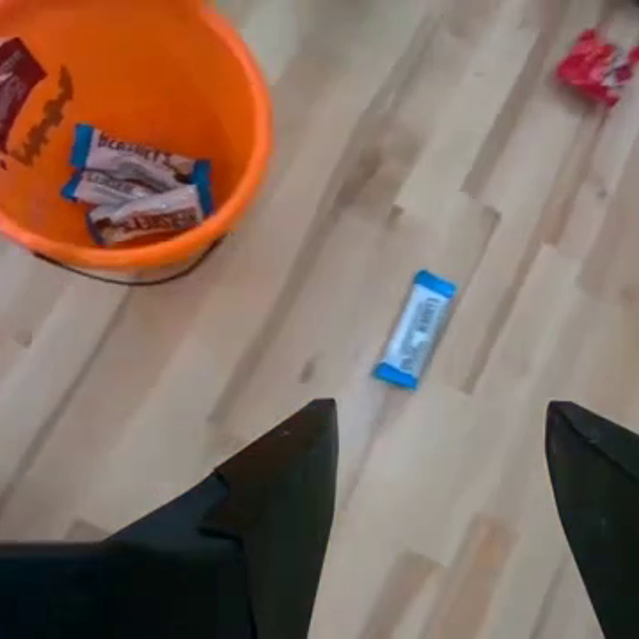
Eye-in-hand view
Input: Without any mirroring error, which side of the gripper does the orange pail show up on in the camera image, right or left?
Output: Left.
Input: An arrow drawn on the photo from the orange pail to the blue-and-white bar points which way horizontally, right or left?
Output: Right.
